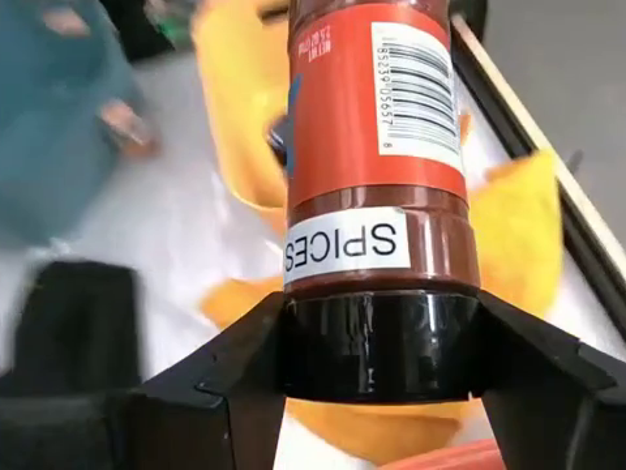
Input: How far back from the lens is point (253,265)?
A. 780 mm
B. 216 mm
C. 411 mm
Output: C.
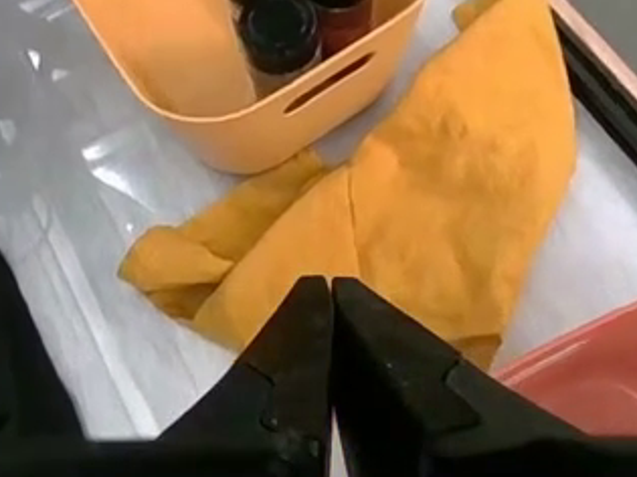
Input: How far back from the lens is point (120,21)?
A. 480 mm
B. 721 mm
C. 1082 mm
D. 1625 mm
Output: A.
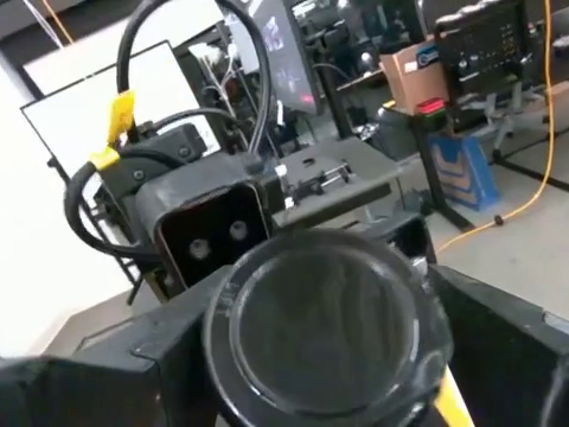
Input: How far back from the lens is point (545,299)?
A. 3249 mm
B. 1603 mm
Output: B.
